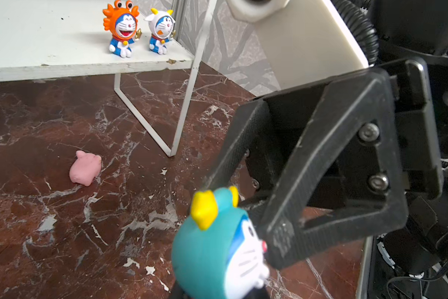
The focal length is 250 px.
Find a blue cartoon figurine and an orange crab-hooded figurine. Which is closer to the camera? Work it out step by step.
Blue cartoon figurine: pixel (218, 246), depth ≈ 6.9 cm
Orange crab-hooded figurine: pixel (122, 15), depth ≈ 24.5 cm
Comparison: 6.9 < 24.5
Closer to the camera: blue cartoon figurine
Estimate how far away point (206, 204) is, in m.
0.07
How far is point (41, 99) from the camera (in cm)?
41.9
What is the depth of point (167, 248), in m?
0.30
